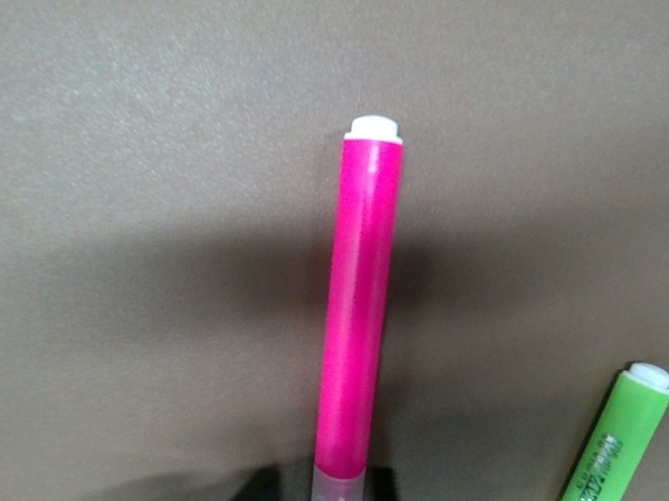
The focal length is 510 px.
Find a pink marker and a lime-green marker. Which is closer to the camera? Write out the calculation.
Pink marker: at (371, 160), depth ≈ 12.3 cm
Lime-green marker: at (642, 393), depth ≈ 15.2 cm
Comparison: 12.3 < 15.2
Closer: pink marker
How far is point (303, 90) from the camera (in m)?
0.128
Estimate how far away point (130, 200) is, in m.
0.127
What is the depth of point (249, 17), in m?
0.122
